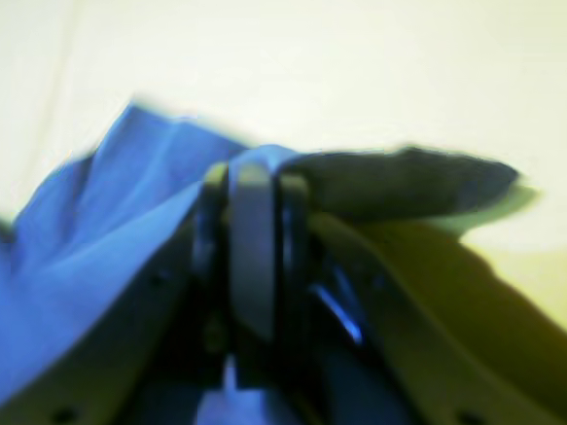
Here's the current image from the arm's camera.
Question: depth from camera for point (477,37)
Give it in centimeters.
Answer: roughly 20.3 cm

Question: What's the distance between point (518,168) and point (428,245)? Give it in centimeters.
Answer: roughly 4.6 cm

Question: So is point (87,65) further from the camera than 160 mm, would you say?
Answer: yes

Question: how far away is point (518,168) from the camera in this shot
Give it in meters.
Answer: roughly 0.189 m

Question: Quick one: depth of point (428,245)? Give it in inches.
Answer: roughly 6.9 in

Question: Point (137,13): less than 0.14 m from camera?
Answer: no

